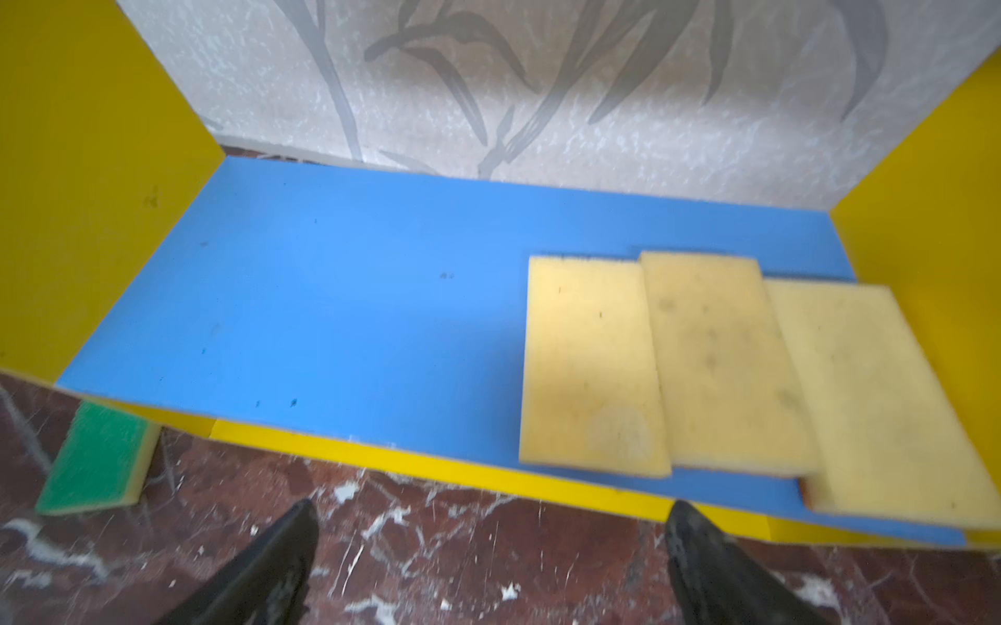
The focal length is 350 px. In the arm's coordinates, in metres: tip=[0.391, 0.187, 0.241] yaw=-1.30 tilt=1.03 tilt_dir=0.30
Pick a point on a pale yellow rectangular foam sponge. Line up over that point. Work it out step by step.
Pale yellow rectangular foam sponge: pixel (592, 415)
Spot straight below the gripper: (498, 540)
Offset right in the picture ≈ 0.051 m
Offset up in the picture ≈ 0.047 m
Picture right, in the arm's axes = (cos(yaw), sin(yaw)) = (cos(-1.30), sin(-1.30)) = (0.267, -0.964)
Picture up, in the arm's axes = (-sin(yaw), cos(yaw)) = (0.964, 0.267)
Move = offset right × picture right + offset up × picture up = 0.051 × (0.267, -0.964) + 0.047 × (0.964, 0.267) = (0.059, -0.037) m
New position = tip + move = (0.391, 0.187) + (0.059, -0.037) = (0.450, 0.150) m
Distance to move = √(0.059² + (-0.037)²) = 0.070 m
Already lined up (within 0.02 m)? 0.070 ≥ 0.02, so no
